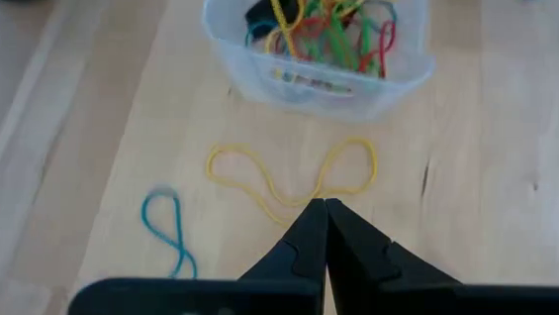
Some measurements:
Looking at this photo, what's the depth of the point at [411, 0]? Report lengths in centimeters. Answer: 28.8 centimeters
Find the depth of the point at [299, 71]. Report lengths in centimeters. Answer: 18.6 centimeters
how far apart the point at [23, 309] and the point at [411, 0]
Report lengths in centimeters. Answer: 38.9 centimeters
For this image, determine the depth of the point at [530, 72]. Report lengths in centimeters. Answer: 27.1 centimeters
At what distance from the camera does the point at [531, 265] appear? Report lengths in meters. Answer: 0.229 meters
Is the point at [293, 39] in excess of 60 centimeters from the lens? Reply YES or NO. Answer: NO
